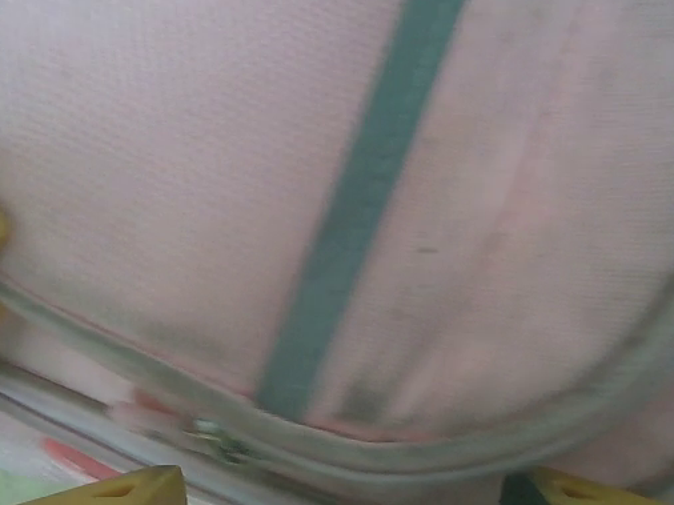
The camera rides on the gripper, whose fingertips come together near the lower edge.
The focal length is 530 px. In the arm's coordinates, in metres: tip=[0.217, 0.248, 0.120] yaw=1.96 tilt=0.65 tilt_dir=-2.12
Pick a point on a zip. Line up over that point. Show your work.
Zip: pixel (220, 445)
Where the gripper would land: (350, 489)
Offset right in the picture ≈ -0.027 m
Offset up in the picture ≈ 0.006 m
Picture right, in the arm's axes = (cos(yaw), sin(yaw)) = (cos(1.96), sin(1.96)) = (-0.379, 0.925)
Picture up, in the arm's axes = (-sin(yaw), cos(yaw)) = (-0.925, -0.379)
Move = offset right × picture right + offset up × picture up = -0.027 × (-0.379, 0.925) + 0.006 × (-0.925, -0.379) = (0.005, -0.027) m
New position = tip + move = (0.217, 0.248) + (0.005, -0.027) = (0.222, 0.221) m
Length of the move = √(0.005² + (-0.027)²) = 0.027 m
Lined up before the move (within 0.02 m)? 0.027 ≥ 0.02, so no
